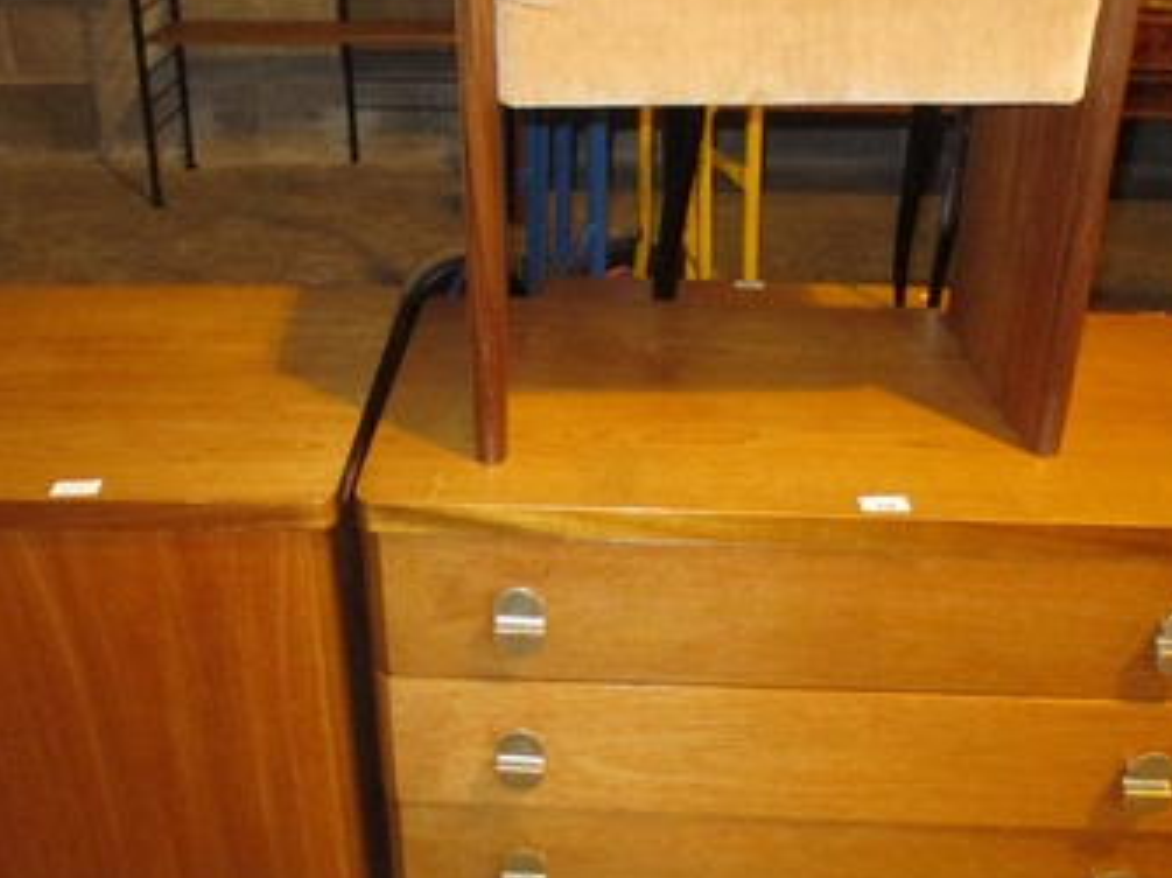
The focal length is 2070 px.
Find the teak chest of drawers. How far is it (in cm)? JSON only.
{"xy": [830, 676], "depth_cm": 170.9}
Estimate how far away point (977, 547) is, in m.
1.638
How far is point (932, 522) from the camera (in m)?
1.630
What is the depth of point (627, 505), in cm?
164.1
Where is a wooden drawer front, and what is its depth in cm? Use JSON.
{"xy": [851, 613], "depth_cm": 167.7}
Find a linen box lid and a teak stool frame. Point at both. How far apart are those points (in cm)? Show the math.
Linen box lid: pixel (117, 407), depth ≈ 179.8 cm
Teak stool frame: pixel (995, 222), depth ≈ 180.7 cm
Offset in the image plane ≈ 78.0 cm
Depth offset = 180.7 - 179.8 = 0.9 cm
Straight-line distance = √(offset in the image plane² + depth offset²) = √(78.0² + 0.9²) = 78.0 cm
